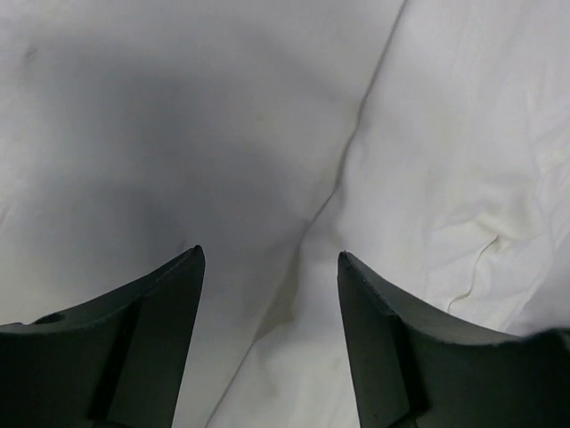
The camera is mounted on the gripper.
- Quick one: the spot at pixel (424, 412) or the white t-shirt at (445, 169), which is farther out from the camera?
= white t-shirt at (445, 169)
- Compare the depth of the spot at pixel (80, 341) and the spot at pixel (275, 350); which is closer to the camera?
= spot at pixel (80, 341)
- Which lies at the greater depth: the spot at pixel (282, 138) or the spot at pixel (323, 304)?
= spot at pixel (323, 304)
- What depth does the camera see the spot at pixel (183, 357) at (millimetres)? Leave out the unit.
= 123
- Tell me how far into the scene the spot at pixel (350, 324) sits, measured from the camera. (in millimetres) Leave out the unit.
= 122
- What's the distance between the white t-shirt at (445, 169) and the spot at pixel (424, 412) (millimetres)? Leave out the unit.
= 180
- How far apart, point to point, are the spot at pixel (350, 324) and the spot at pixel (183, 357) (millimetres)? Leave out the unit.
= 61
